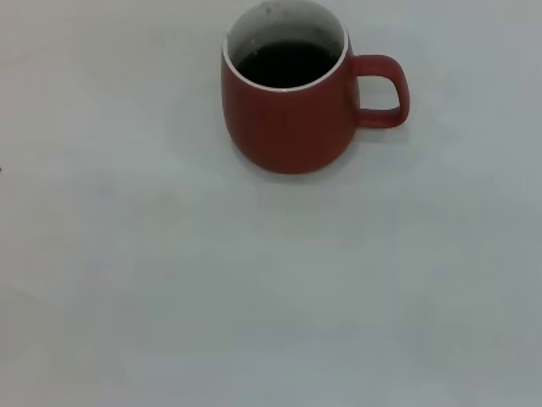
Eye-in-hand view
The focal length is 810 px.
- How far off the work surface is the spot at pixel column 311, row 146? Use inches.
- It's 1.4 inches up.
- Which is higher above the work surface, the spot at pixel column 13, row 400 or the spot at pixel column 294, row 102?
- The spot at pixel column 294, row 102 is higher.
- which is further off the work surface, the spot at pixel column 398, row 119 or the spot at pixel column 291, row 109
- It's the spot at pixel column 291, row 109.
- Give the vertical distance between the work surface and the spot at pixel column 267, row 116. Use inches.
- It's 2.8 inches up.
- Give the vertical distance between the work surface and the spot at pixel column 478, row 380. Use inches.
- Its height is 0.0 inches.
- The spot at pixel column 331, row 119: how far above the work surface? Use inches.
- Its height is 2.1 inches.
